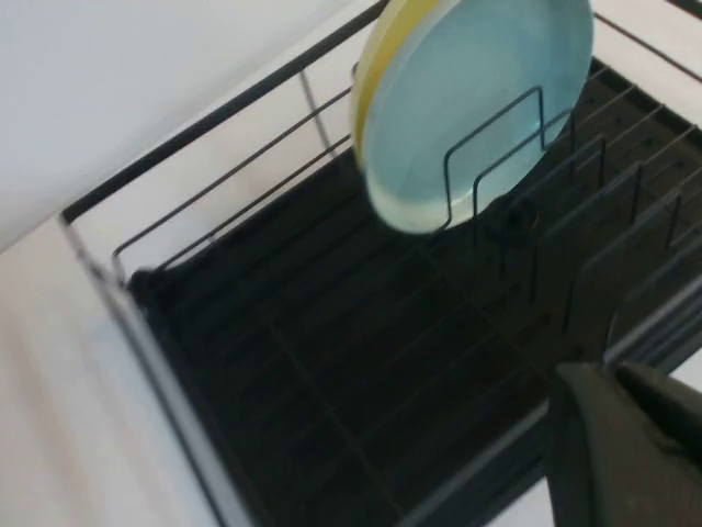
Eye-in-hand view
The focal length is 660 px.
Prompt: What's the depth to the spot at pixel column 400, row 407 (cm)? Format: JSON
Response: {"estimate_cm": 44.7}

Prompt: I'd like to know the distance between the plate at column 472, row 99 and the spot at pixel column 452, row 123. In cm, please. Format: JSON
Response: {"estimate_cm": 2.0}

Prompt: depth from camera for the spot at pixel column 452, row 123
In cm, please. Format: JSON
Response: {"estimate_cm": 46.1}

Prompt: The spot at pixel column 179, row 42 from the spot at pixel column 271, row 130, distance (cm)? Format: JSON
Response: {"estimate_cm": 11.3}

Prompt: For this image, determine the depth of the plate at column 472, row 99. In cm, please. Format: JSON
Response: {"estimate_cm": 45.6}

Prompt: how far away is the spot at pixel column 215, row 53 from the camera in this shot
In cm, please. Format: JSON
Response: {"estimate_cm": 63.9}

